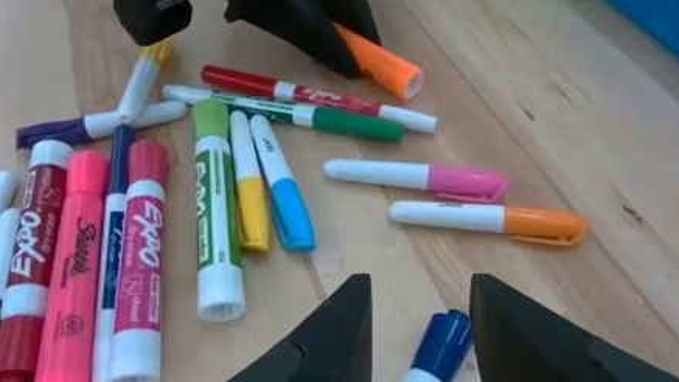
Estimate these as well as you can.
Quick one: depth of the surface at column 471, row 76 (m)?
Roughly 0.290 m from the viewpoint.

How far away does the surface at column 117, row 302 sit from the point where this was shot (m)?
Looks like 0.203 m.

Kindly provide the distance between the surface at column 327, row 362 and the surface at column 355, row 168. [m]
It comes to 0.181 m.

